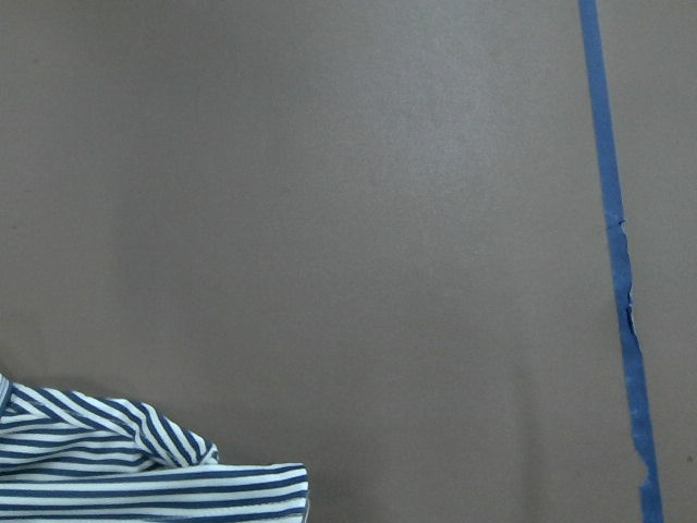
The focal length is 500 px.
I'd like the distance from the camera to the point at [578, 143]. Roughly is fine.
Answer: 11 inches
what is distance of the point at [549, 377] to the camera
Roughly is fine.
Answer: 10 inches
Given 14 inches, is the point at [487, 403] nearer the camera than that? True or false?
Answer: true
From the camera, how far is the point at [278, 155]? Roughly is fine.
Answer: 11 inches
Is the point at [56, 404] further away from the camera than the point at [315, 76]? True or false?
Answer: false
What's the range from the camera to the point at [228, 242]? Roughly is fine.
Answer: 11 inches
